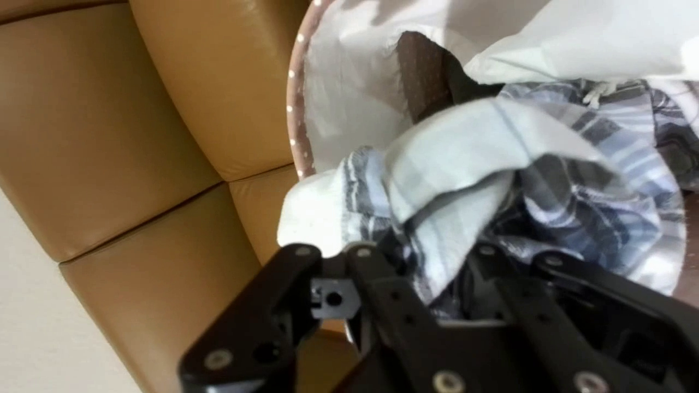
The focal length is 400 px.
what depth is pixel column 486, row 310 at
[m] about 0.113 m
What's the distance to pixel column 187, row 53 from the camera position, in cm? about 100.1 cm
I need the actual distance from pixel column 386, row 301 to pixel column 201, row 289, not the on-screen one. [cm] about 120.3 cm
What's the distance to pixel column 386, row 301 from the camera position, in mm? about 95 mm
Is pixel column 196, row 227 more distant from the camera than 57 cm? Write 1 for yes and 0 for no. 1
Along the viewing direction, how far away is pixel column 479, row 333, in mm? about 94 mm
